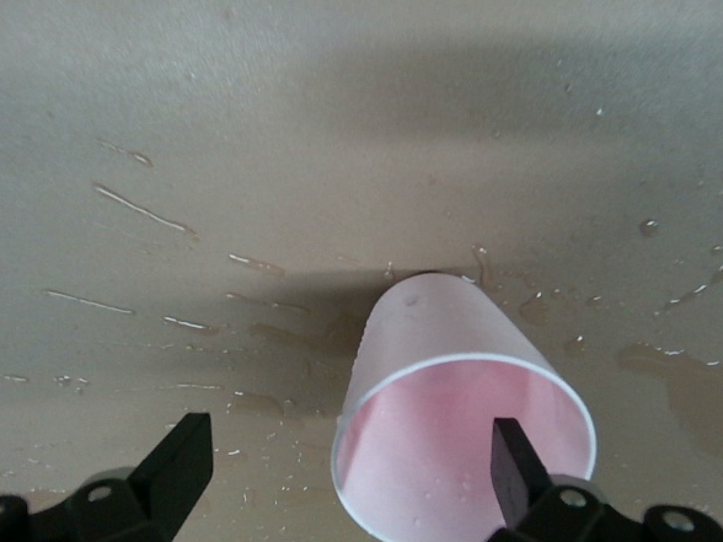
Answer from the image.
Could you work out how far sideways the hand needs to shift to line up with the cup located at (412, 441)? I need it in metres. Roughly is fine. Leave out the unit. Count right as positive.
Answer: +0.02
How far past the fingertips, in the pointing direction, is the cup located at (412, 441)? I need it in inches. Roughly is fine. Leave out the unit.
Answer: 1
